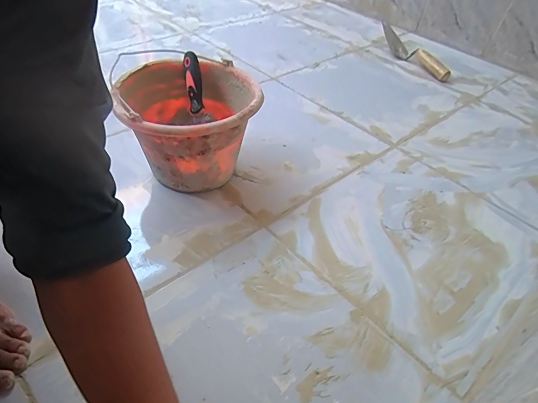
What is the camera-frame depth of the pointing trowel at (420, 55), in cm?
109.5
